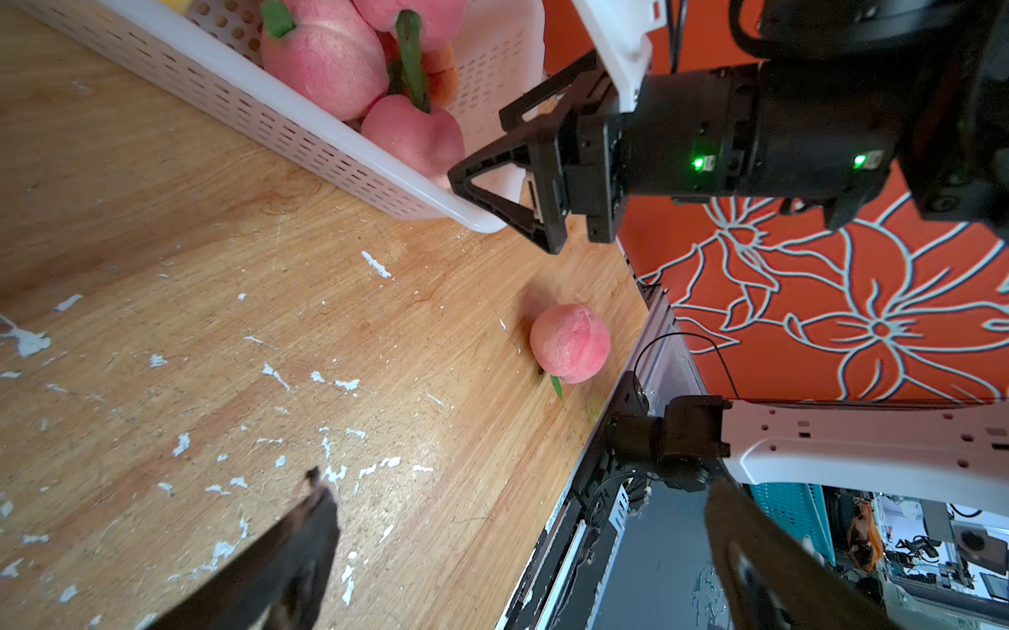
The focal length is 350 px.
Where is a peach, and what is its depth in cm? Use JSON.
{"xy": [569, 335], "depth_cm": 35.9}
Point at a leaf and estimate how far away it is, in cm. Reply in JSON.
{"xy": [281, 22], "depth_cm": 20.2}
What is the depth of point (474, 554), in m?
0.308
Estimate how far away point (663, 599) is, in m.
0.515
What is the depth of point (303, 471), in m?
0.231
